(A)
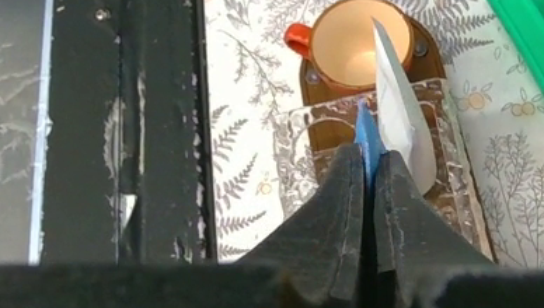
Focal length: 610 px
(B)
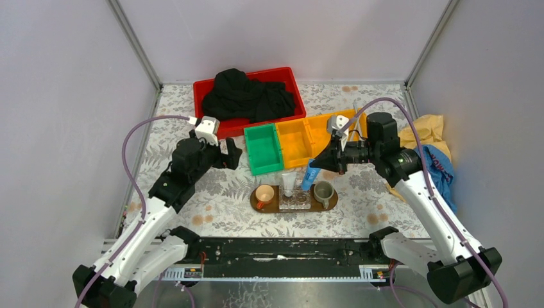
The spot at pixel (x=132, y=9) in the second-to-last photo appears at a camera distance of 51.9 centimeters.
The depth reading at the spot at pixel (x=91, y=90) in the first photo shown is 50.0 centimeters.
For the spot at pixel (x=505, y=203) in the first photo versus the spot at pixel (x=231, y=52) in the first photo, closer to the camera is the spot at pixel (x=505, y=203) in the first photo.
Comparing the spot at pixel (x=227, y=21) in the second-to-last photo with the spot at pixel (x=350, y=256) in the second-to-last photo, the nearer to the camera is the spot at pixel (x=350, y=256) in the second-to-last photo.
